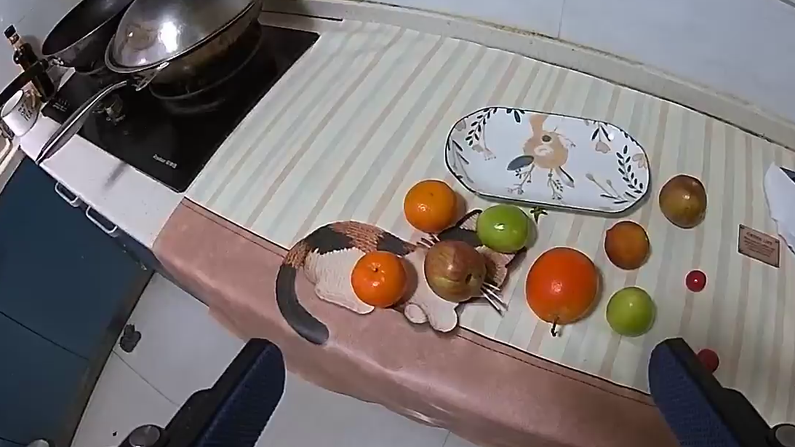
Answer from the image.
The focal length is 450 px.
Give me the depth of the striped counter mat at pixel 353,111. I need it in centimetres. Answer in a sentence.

The striped counter mat at pixel 353,111 is at a depth of 66.2 centimetres.

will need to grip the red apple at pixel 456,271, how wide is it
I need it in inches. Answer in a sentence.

The red apple at pixel 456,271 is roughly 2.7 inches across.

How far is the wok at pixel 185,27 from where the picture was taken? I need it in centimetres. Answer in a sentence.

The wok at pixel 185,27 lies at roughly 54.5 centimetres from the camera.

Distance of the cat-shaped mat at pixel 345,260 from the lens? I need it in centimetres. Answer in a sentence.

From the viewpoint of this photo, the cat-shaped mat at pixel 345,260 is 52.5 centimetres away.

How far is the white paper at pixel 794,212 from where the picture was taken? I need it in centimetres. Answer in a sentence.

The camera is separated from the white paper at pixel 794,212 by 52.4 centimetres.

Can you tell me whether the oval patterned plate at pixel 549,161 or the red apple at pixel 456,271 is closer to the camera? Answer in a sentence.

Of the oval patterned plate at pixel 549,161 and the red apple at pixel 456,271, the lower depth value goes to the red apple.

